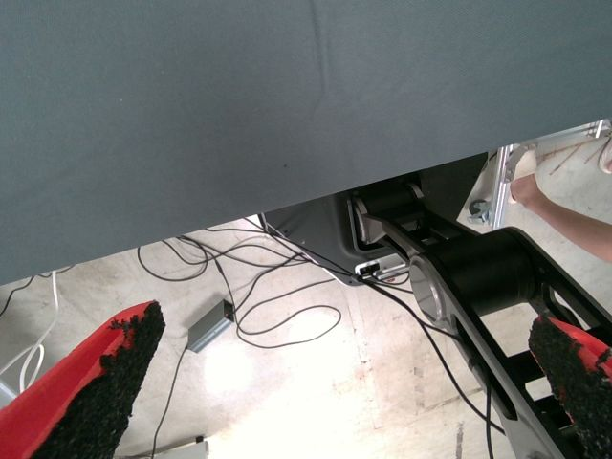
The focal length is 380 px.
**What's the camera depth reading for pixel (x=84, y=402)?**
6.5 cm

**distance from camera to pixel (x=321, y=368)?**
197.9 cm

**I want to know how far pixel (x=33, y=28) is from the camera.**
18.2 cm

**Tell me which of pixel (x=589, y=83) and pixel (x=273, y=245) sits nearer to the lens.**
pixel (x=589, y=83)

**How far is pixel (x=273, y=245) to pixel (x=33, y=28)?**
127.5 cm

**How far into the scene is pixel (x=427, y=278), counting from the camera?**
57.2 cm

